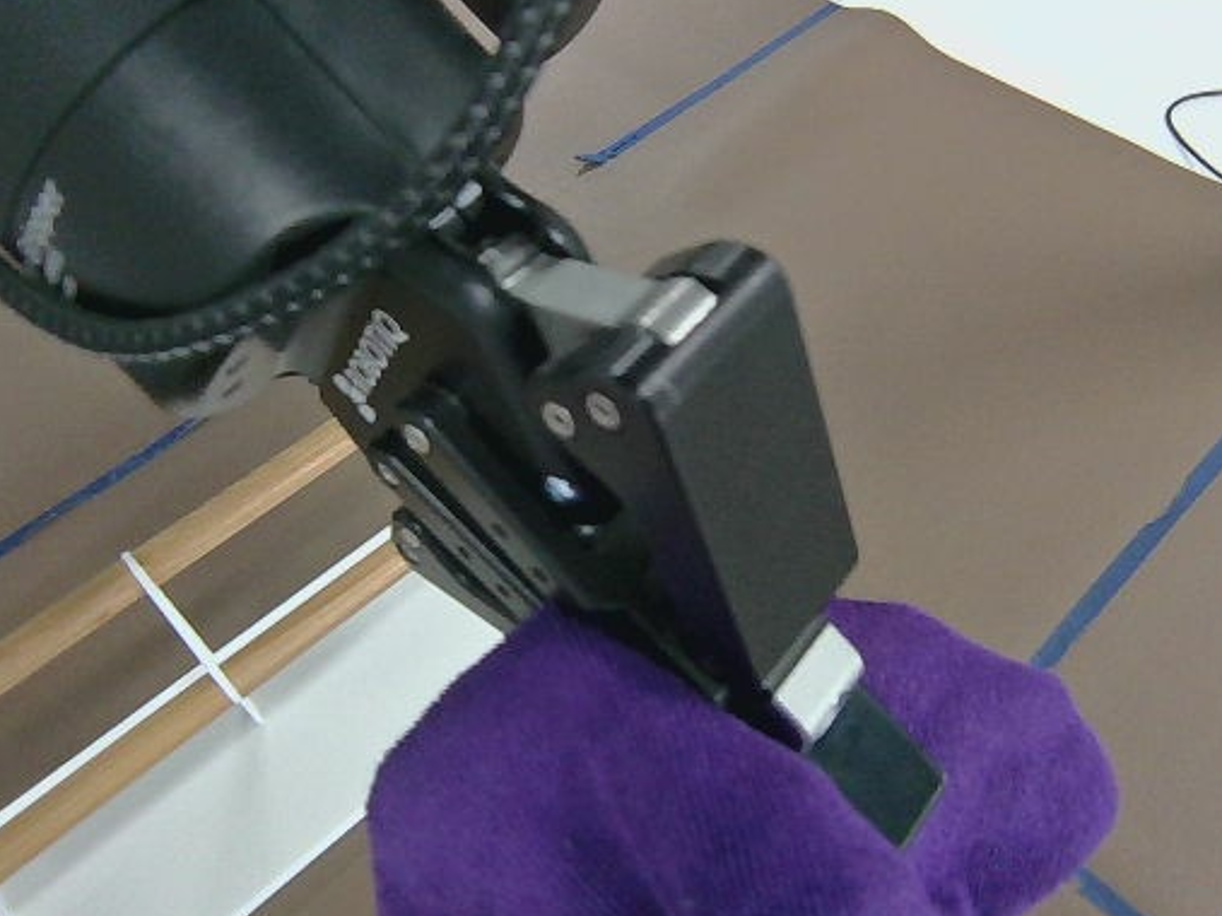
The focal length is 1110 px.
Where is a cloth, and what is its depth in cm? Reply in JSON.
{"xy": [661, 883], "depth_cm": 14.2}
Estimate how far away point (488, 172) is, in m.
0.143
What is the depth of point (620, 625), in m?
0.159
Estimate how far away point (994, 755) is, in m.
0.163
